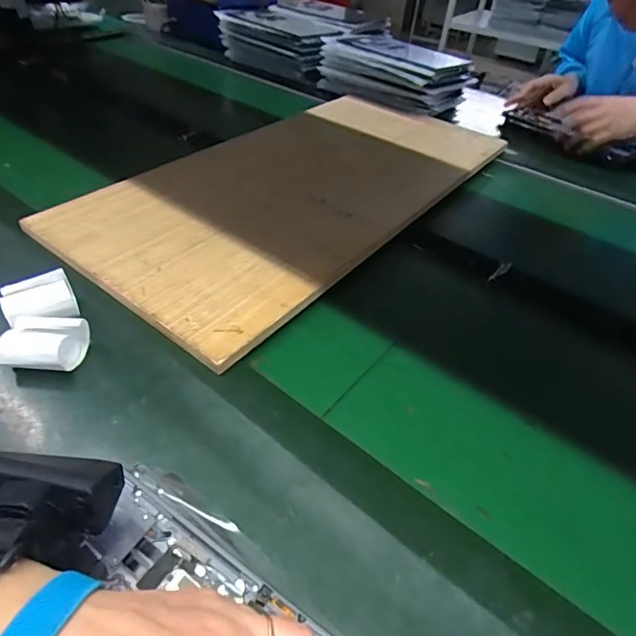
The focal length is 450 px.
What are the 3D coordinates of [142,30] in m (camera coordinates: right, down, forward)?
(-0.507, -0.831, 1.299)

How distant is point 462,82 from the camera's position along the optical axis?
3.083ft

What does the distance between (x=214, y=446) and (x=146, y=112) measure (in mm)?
885

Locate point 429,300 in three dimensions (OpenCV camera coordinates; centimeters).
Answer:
(14.2, -2.2, 58.8)

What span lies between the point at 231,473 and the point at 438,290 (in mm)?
359

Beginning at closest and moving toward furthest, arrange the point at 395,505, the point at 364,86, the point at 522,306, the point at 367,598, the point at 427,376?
the point at 367,598, the point at 395,505, the point at 427,376, the point at 522,306, the point at 364,86

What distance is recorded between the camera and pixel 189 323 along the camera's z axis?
1.420 feet

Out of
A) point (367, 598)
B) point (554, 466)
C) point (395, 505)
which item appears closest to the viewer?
point (367, 598)

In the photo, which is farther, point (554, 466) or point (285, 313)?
point (285, 313)

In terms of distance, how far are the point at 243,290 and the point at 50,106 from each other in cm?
87.3

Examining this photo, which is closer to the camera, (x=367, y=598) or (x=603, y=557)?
(x=367, y=598)

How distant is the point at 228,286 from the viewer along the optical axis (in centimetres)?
48.0

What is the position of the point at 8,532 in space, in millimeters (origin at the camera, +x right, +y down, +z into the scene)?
(-142, 98, 201)

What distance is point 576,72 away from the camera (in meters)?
1.072

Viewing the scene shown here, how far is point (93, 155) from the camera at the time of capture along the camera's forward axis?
1034mm

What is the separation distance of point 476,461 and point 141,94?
1.009 metres

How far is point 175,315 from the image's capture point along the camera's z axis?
0.439 metres

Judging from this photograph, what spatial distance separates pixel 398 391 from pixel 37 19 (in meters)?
1.545

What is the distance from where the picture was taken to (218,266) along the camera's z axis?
0.501 meters

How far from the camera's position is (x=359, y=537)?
318mm

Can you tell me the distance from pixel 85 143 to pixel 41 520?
1.040 metres

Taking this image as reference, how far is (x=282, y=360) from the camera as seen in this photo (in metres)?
0.439
